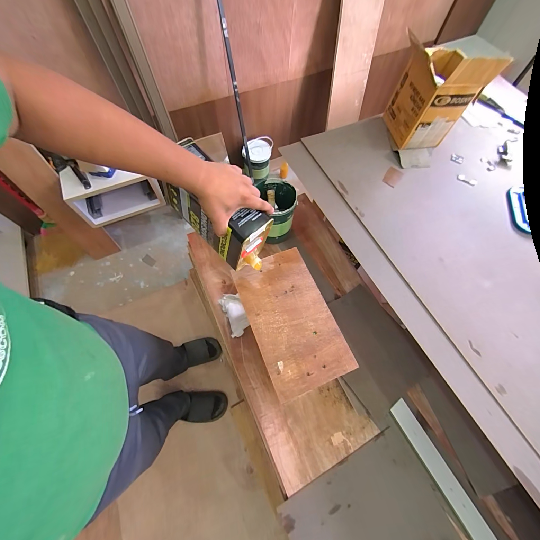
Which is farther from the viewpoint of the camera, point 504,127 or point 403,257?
point 504,127

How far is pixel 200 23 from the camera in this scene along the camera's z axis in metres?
1.027

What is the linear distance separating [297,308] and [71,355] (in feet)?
1.527

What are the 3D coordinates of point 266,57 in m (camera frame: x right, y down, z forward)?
(-0.016, -1.037, 1.230)

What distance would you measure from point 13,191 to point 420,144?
1793 mm

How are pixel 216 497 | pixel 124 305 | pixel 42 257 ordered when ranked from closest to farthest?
pixel 216 497, pixel 124 305, pixel 42 257

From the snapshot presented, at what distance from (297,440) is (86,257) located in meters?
1.414

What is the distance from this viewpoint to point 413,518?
0.715 m

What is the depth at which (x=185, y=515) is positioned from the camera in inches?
37.57

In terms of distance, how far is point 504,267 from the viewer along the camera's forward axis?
0.775 m

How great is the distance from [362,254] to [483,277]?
1.171ft

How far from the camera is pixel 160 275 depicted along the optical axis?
4.550ft

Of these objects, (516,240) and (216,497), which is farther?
(216,497)

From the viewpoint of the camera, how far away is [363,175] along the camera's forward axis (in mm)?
920

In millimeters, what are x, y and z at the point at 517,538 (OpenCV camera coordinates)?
(694, 754, 708)

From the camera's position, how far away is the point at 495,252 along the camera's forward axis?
31.34 inches

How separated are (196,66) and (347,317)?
128.2 cm

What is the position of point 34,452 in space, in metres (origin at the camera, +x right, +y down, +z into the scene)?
(-0.192, 0.149, 0.206)

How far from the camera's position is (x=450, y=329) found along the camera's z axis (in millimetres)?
714

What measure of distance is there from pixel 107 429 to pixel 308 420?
0.691 metres

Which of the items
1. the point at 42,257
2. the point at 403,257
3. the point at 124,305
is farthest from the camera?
the point at 42,257

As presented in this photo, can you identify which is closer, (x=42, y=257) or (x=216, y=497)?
(x=216, y=497)

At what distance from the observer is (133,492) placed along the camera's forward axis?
0.952m
